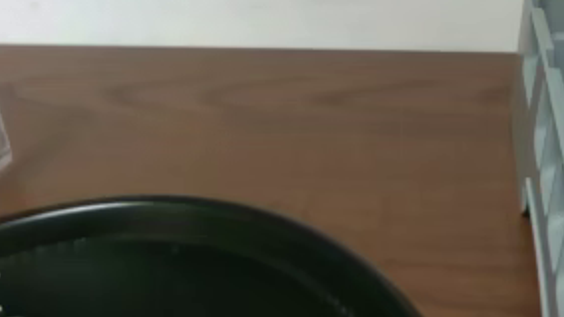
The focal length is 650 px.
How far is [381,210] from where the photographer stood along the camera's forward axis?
409 mm

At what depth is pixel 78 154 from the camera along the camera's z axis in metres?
0.518

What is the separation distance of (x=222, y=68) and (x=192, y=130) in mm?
119

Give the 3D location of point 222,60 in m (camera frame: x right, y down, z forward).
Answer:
(-0.056, -0.096, 0.643)

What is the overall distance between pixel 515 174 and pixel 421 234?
8.9cm

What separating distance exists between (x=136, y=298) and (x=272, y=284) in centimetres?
7.3

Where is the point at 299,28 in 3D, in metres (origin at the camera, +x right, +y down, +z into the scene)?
(0.019, -0.127, 0.634)

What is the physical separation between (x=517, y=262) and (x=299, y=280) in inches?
4.77

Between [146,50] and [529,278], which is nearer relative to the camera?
[529,278]

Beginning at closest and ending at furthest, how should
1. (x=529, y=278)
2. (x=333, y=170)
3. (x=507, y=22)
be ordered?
1. (x=529, y=278)
2. (x=333, y=170)
3. (x=507, y=22)

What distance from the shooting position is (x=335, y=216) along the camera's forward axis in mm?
410

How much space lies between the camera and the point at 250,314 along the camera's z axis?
34.1 cm

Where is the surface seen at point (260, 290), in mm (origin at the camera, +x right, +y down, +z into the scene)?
(-10, 70, 354)

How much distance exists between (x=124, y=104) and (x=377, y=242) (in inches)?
11.51

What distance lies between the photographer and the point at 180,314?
34.9cm

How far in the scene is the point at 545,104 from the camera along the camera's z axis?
0.324 metres

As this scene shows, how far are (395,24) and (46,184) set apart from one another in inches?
12.98

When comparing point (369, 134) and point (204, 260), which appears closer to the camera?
point (204, 260)

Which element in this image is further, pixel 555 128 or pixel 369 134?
pixel 369 134

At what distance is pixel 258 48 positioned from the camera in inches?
25.96

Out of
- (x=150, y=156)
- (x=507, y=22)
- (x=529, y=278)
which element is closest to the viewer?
(x=529, y=278)

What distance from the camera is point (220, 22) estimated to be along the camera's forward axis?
656mm

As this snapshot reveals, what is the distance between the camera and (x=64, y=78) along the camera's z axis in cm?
64.8
